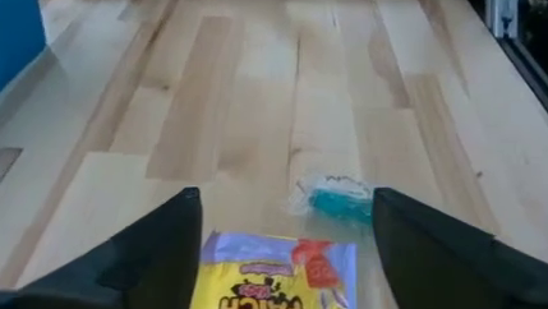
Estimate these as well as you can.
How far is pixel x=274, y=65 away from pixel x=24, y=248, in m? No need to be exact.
0.22 m

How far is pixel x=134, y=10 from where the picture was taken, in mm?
415 mm

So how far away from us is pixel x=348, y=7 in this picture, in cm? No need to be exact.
43 cm

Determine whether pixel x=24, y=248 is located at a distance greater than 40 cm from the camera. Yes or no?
No

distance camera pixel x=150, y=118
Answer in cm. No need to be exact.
29 cm

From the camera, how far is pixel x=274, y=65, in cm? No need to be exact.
35 cm

